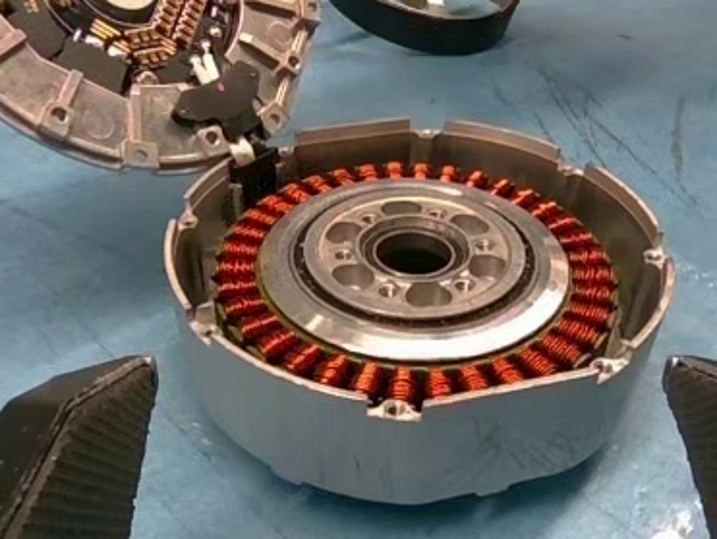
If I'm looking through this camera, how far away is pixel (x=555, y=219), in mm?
167 mm.
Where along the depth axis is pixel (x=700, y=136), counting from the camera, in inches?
10.3 in.
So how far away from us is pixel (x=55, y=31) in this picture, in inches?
6.3 in.
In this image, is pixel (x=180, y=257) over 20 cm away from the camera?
Nope.
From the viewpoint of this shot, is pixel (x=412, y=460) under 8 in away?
Yep.
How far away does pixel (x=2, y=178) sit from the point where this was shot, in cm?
22.8 cm.
